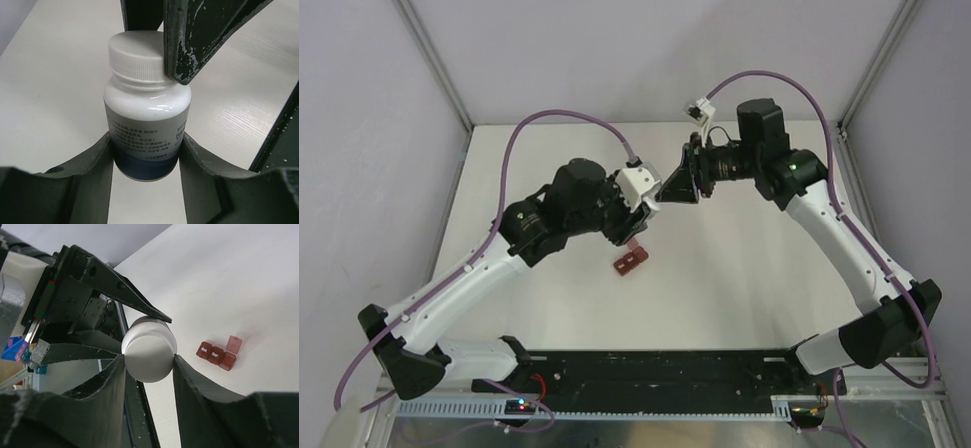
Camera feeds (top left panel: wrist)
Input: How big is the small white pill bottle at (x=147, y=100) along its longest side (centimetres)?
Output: 9.8 centimetres or so.
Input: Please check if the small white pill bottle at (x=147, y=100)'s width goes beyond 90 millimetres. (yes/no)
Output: No
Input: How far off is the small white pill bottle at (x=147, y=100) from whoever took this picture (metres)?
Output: It's 0.091 metres away.
